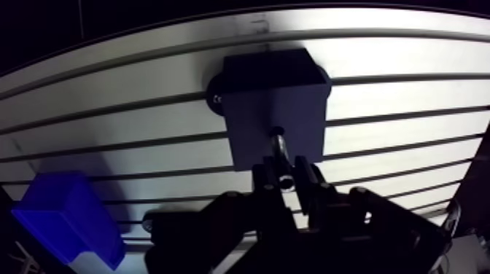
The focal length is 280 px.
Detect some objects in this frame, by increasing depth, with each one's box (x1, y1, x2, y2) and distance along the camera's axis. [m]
dark blue box: [220, 49, 332, 171], 0.186 m
blue plastic bin: [12, 172, 125, 270], 0.275 m

